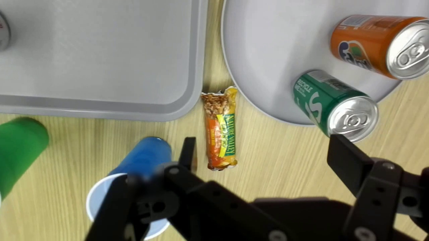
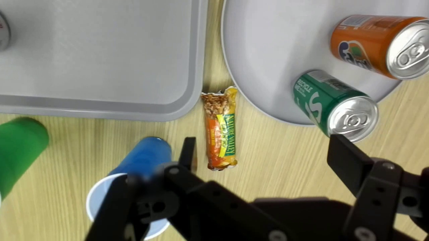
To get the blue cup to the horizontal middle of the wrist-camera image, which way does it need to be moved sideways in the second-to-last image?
right
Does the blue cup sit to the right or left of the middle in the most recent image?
left
